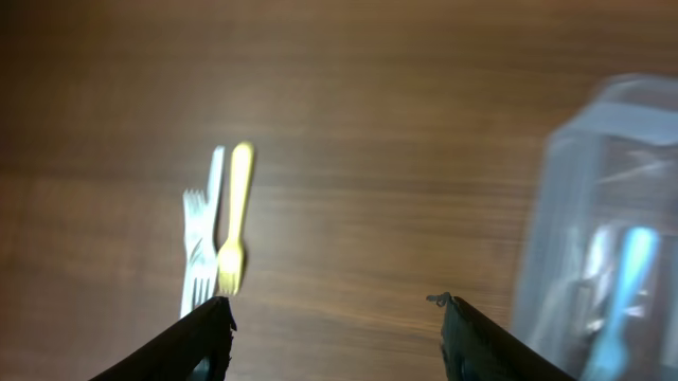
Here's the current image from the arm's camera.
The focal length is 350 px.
Prompt: How far must the arm move sideways so the gripper is aligned with the light blue plastic fork at pixel 606,365?
A. left 25 cm B. right 25 cm
Response: B

Prompt: How far must the arm move sideways so the gripper is aligned with the yellow utensil at pixel 231,252?
A. right 11 cm B. left 11 cm
Response: B

Prompt: In the end effector frame, what up/down move lines me up with the light blue plastic fork at pixel 606,365?
A. up 21 cm B. down 21 cm
Response: B

Prompt: how far ahead along the gripper direction is the yellow utensil at pixel 231,252
A. 23 cm B. 73 cm C. 34 cm D. 50 cm
Response: A

